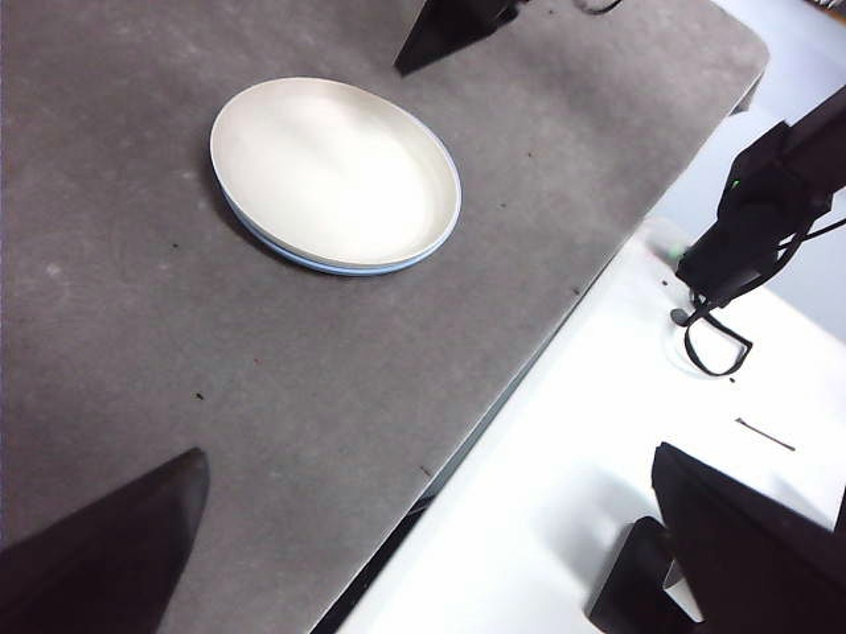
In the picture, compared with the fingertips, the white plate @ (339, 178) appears higher.
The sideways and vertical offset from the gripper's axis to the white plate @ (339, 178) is 3.2 inches to the left and 0.1 inches up.
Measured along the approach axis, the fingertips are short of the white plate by 16.5 inches.
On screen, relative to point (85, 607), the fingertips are higher.
